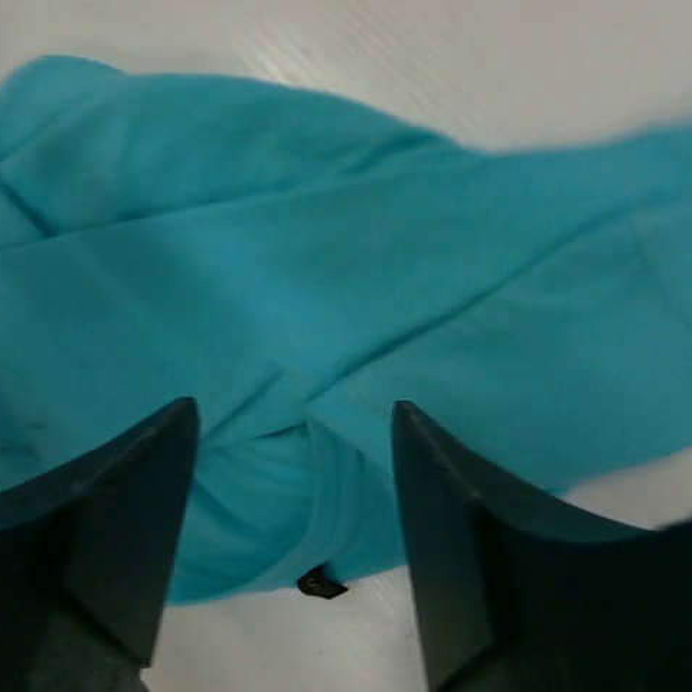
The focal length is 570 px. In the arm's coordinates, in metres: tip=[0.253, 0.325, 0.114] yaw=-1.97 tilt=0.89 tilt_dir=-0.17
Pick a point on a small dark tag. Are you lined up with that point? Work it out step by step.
Small dark tag: at (316, 584)
Where the gripper would land if lowered straight down: (360, 384)
Error right in the image ≈ -0.020 m
Error up in the image ≈ -0.090 m
Image right, in the arm's axes = (cos(yaw), sin(yaw)) = (cos(-1.97), sin(-1.97)) = (-0.389, -0.921)
Image up, in the arm's axes = (-sin(yaw), cos(yaw)) = (0.921, -0.389)
Move = error right · image right + error up · image up = -0.020 · (-0.389, -0.921) + (-0.090) · (0.921, -0.389) = (-0.075, 0.053) m
New position = tip + move = (0.253, 0.325) + (-0.075, 0.053) = (0.178, 0.378) m
Distance to move = √((-0.075)² + 0.053²) = 0.092 m
Lined up (within 0.02 m)? 0.092 ≥ 0.02, so no
